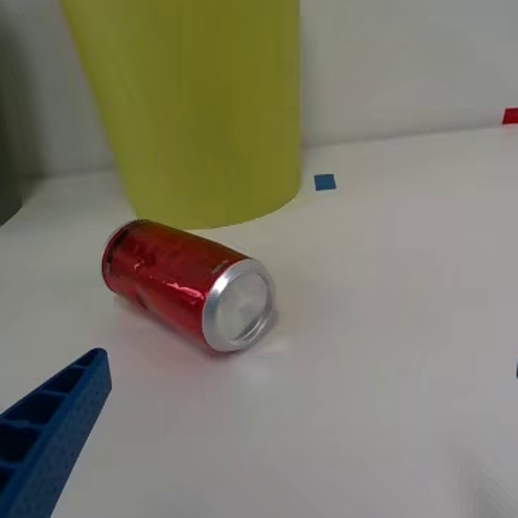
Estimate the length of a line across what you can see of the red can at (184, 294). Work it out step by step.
Real span ≈ 5.4 cm
Edge pixels: (170, 328), (209, 240)
Apparent span = sqrt((209 - 170)^2 + (328 - 240)^2) = 96 px
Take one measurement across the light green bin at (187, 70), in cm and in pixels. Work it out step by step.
Real span ≈ 16.8 cm
Edge pixels: (87, 80), (300, 63)
Apparent span = sqrt((300 - 87)^2 + (80 - 63)^2) = 214 px
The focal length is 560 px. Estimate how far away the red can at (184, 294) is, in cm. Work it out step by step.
Depth = focal length * real span / apparent span = 560 * 5.4 / 96 = 31.5 cm
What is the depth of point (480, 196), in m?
0.468
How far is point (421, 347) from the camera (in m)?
0.299
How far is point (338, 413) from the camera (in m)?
0.261
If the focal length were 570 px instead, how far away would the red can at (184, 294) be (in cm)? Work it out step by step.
Depth = focal length * real span / apparent span = 570 * 5.4 / 96 = 32.1 cm
